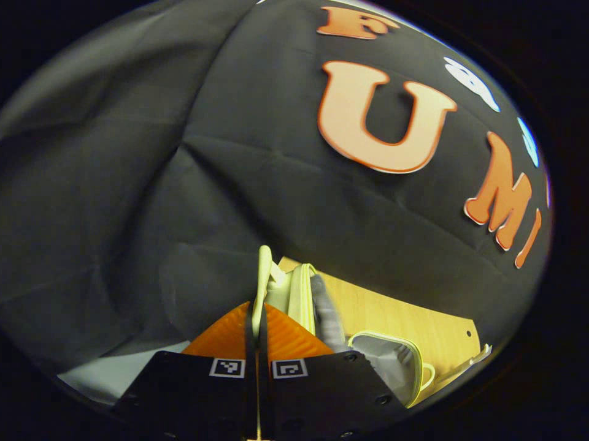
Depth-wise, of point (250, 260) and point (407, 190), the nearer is point (407, 190).
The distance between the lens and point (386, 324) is 0.446 m.
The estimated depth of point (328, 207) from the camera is 0.557 m.
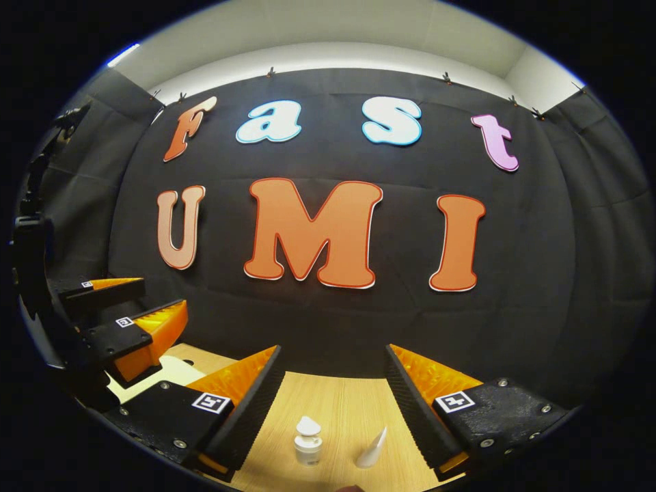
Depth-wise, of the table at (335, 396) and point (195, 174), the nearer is the table at (335, 396).
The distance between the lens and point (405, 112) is 0.530 m.
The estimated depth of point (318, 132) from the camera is 0.562 m.
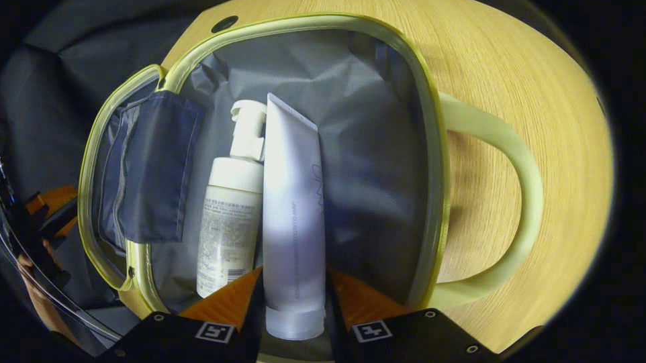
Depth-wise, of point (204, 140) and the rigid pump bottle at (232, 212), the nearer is the rigid pump bottle at (232, 212).
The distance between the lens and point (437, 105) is 0.098 m.
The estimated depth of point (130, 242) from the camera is 0.127 m.
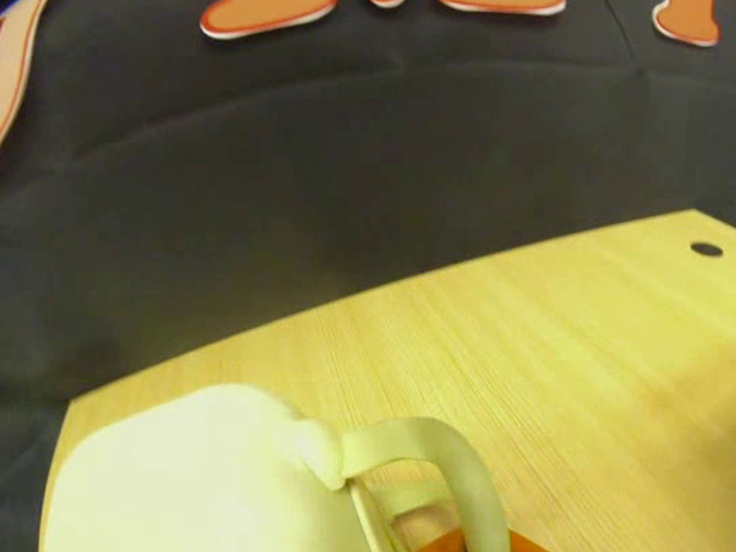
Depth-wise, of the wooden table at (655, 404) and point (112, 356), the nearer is the wooden table at (655, 404).
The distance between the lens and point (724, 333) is 0.325 m.
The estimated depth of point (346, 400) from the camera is 0.380 m.
